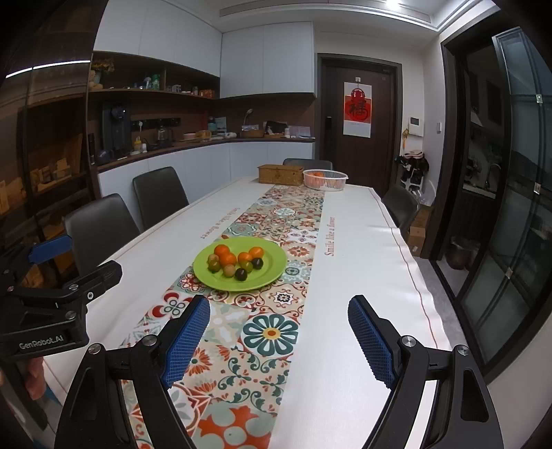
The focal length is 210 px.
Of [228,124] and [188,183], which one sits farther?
[228,124]

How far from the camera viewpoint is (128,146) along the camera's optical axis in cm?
122.8

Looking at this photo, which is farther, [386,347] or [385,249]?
[385,249]

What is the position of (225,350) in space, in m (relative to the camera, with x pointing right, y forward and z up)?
(-0.086, 0.297, -0.179)

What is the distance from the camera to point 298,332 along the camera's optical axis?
33.6 cm

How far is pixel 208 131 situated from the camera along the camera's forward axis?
7.153 ft

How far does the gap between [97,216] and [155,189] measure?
46.1 cm

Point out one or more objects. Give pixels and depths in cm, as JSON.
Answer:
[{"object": "woven lidded box", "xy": [281, 174], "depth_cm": 119.3}, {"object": "white slotted basket", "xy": [326, 180], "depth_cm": 108.0}]

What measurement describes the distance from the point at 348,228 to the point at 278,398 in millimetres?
584

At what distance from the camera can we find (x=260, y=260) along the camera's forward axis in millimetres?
483

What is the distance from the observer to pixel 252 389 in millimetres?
239

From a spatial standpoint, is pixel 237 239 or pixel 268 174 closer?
pixel 237 239

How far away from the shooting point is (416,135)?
1.83 meters

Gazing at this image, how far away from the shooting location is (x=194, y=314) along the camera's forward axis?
0.318ft

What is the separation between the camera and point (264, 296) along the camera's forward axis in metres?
0.41

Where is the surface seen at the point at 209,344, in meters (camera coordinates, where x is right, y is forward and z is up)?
(-0.114, 0.304, -0.174)

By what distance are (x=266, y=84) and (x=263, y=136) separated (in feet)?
1.91

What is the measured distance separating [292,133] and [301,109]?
302 mm
